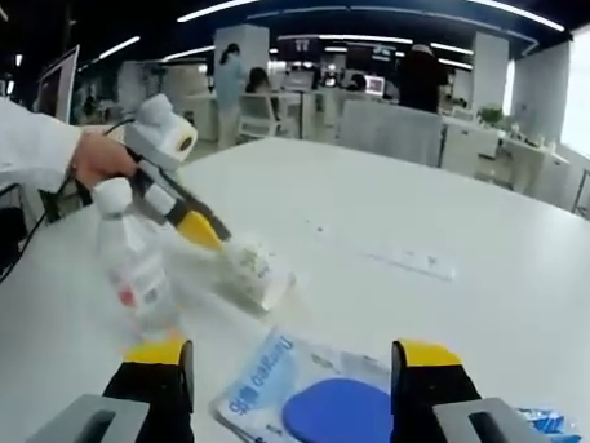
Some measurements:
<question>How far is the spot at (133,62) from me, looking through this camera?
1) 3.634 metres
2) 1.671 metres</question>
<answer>1</answer>
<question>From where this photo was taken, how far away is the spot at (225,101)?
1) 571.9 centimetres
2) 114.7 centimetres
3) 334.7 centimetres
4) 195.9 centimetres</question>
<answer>3</answer>
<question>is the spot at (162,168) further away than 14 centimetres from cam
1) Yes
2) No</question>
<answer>1</answer>
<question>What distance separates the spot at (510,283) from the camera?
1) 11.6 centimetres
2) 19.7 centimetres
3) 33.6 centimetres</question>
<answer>3</answer>
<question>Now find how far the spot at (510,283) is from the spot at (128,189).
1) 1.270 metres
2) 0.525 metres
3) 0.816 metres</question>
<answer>2</answer>
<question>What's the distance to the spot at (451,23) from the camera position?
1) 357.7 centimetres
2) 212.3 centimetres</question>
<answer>1</answer>
